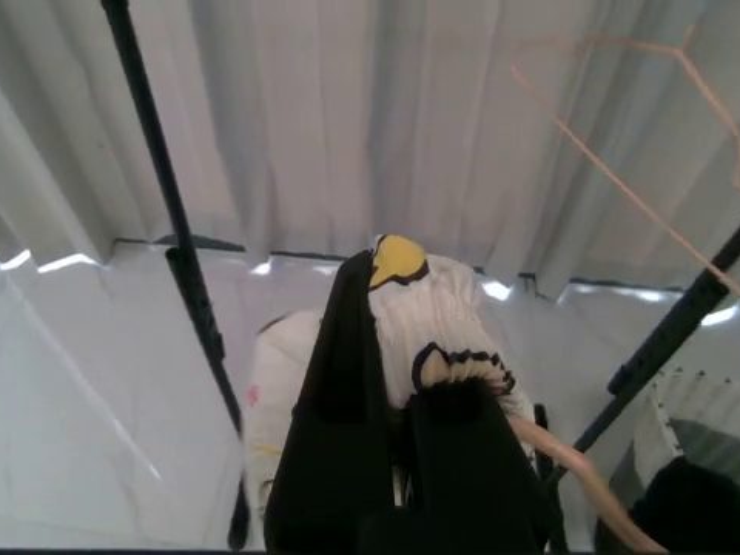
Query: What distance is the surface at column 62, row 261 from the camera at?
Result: That's 159cm.
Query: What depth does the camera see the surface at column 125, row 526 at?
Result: Estimated at 110cm.
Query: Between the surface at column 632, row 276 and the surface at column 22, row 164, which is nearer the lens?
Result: Closer: the surface at column 22, row 164
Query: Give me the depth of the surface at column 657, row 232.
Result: Close to 148cm.
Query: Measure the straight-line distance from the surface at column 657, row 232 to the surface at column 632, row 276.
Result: About 18cm.
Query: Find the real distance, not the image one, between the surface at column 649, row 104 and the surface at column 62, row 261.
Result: 173cm
